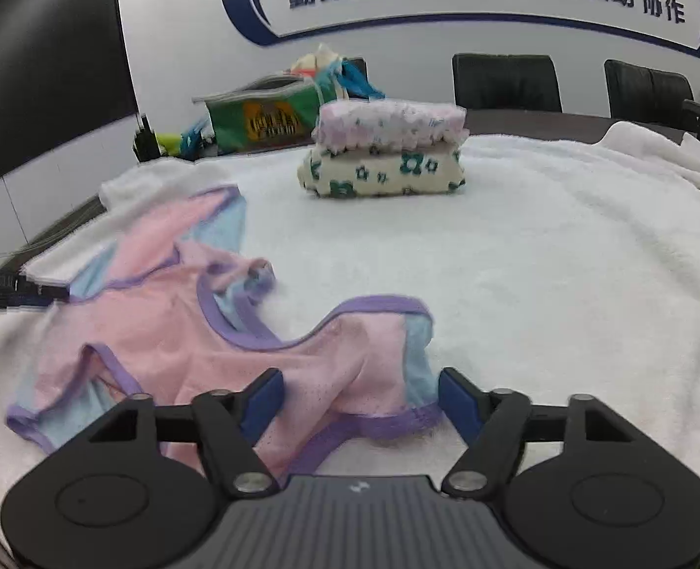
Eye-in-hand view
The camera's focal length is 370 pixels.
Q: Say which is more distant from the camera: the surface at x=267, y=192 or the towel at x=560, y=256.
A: the surface at x=267, y=192
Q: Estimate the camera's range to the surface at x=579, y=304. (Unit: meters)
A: 0.204 m
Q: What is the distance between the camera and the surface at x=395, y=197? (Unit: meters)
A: 0.389 m
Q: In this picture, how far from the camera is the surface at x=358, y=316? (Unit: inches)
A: 6.9 in
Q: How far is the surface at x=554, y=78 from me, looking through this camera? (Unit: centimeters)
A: 123.0 cm
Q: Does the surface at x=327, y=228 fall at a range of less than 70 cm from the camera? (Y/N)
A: Y
